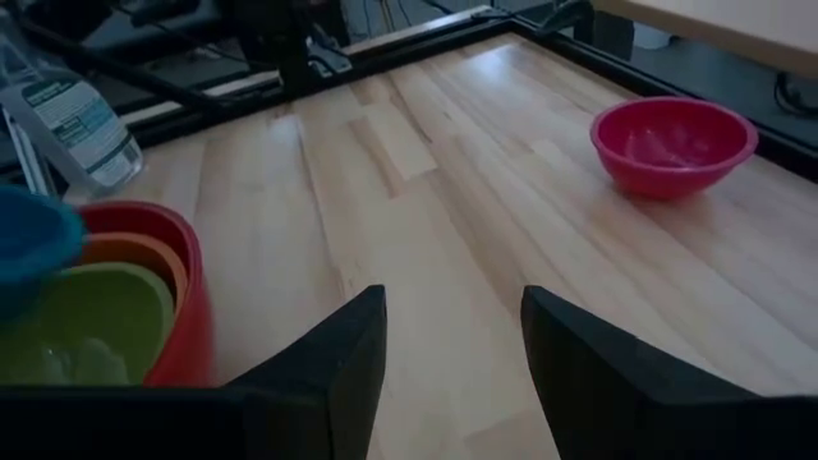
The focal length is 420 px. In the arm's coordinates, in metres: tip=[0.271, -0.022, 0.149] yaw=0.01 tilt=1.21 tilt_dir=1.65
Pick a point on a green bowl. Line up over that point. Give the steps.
Green bowl: at (86, 339)
Going straight down, the gripper lands: below the picture
Offset right in the picture ≈ -0.253 m
Offset up in the picture ≈ 0.089 m
Picture right, in the arm's axes = (cos(yaw), sin(yaw)) = (cos(0.01), sin(0.01)) = (1.000, 0.010)
Picture up, in the arm's axes = (-sin(yaw), cos(yaw)) = (-0.010, 1.000)
Move = offset right × picture right + offset up × picture up = -0.253 × (1.000, 0.010) + 0.089 × (-0.010, 1.000) = (-0.254, 0.086) m
Goal = tip + move = (0.271, -0.022) + (-0.254, 0.086) = (0.017, 0.064) m
Distance to move = √((-0.254)² + 0.086²) = 0.268 m
Lined up already (within 0.02 m)? 0.268 ≥ 0.02, so no
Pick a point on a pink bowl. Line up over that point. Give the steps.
Pink bowl: at (671, 141)
Going straight down, the gripper lands: below the picture
Offset right in the picture ≈ 0.198 m
Offset up in the picture ≈ 0.262 m
Picture right, in the arm's axes = (cos(yaw), sin(yaw)) = (cos(0.01), sin(0.01)) = (1.000, 0.010)
Picture up, in the arm's axes = (-sin(yaw), cos(yaw)) = (-0.010, 1.000)
Move = offset right × picture right + offset up × picture up = 0.198 × (1.000, 0.010) + 0.262 × (-0.010, 1.000) = (0.195, 0.264) m
Goal = tip + move = (0.271, -0.022) + (0.195, 0.264) = (0.466, 0.242) m
Distance to move = √(0.195² + 0.264²) = 0.328 m
Lined up already (within 0.02 m)? 0.328 ≥ 0.02, so no
